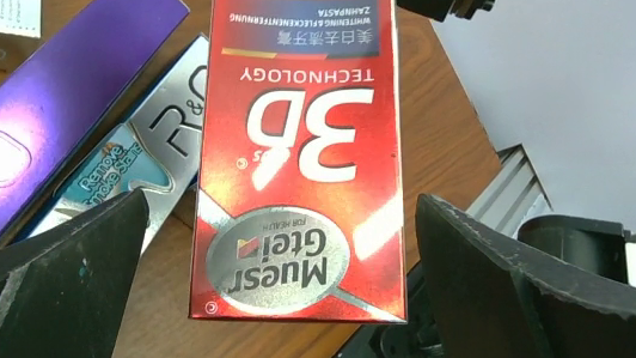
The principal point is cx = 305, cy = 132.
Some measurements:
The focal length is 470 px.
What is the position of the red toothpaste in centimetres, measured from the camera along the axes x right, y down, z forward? [-0.2, 2.7, 12.2]
